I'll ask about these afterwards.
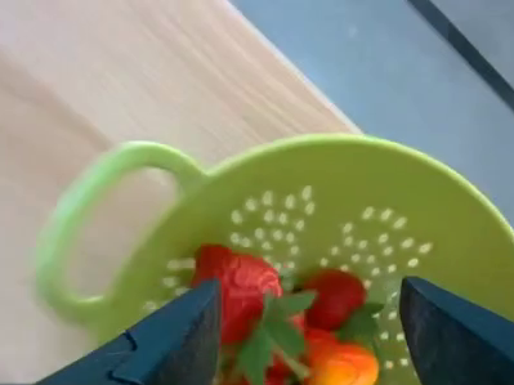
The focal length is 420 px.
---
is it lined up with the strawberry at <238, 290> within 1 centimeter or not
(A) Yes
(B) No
B
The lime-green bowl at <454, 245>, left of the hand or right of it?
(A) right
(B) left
A
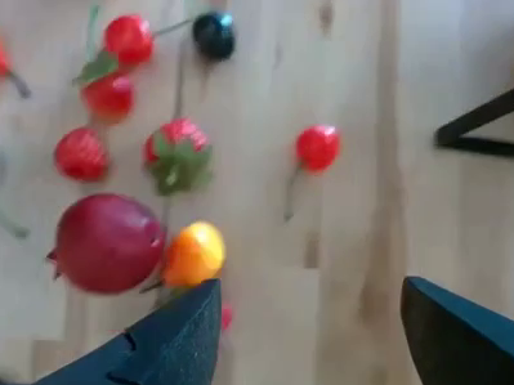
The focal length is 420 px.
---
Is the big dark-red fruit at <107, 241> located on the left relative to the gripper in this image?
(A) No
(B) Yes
B
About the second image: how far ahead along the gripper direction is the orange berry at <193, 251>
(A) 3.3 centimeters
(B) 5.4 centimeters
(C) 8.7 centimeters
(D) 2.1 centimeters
C
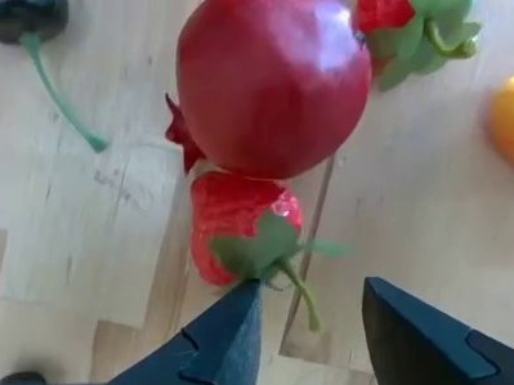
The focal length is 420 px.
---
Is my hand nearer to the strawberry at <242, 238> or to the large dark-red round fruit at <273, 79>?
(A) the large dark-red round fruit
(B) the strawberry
B
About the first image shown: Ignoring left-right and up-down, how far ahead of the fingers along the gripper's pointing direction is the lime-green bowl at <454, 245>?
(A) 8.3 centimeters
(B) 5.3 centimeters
B
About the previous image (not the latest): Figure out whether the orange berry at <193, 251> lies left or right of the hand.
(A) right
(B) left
B
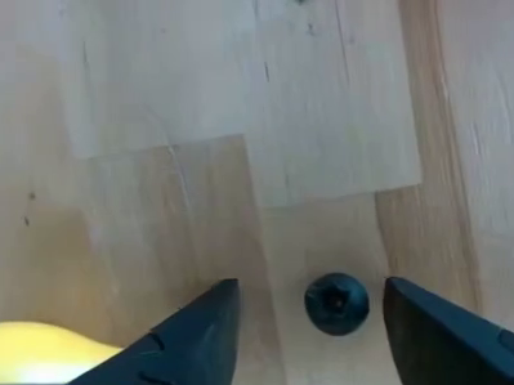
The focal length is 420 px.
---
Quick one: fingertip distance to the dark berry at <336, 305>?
0.4 centimeters
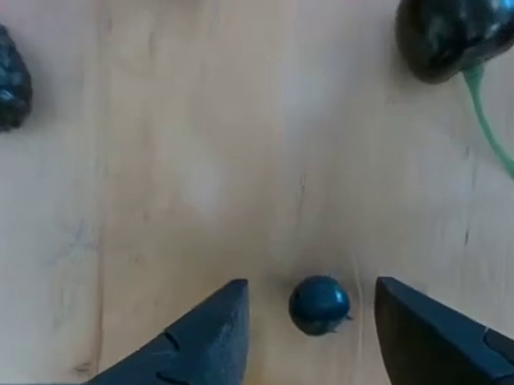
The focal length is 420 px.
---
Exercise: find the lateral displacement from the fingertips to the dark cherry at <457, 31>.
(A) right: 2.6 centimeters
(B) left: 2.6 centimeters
A
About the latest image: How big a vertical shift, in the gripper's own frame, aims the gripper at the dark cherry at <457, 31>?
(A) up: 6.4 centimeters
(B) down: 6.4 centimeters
A
